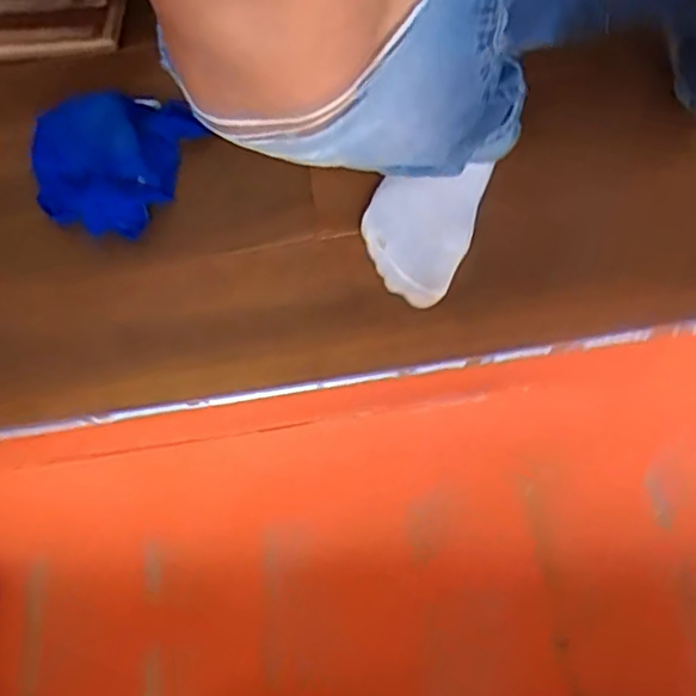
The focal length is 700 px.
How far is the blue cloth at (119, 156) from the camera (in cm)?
72.0
